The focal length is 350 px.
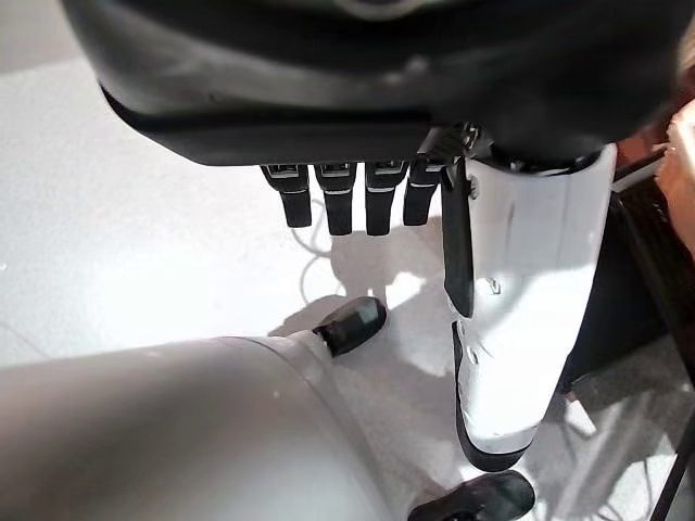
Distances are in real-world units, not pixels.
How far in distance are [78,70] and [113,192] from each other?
0.264 metres

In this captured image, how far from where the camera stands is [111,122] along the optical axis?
62.6cm

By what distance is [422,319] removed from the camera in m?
0.543

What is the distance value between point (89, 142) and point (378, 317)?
1.949 ft

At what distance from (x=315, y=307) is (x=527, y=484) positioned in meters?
0.392

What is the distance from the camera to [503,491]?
0.480m

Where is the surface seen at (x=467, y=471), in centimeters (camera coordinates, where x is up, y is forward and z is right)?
(-30.9, 50.3, 15.9)

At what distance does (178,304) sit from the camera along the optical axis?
1.845 ft

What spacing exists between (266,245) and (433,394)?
349mm

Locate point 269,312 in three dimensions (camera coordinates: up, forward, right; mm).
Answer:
(-89, 554, -138)

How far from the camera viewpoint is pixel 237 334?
550 millimetres

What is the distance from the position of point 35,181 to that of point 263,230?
420 mm

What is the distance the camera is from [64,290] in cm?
57.5

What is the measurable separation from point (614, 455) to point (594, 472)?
38mm

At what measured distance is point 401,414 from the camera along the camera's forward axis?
520 millimetres

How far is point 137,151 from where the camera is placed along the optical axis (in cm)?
61.3

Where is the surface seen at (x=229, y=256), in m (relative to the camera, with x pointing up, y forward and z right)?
(-0.001, 0.572, -0.208)

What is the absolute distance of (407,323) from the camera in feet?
1.779
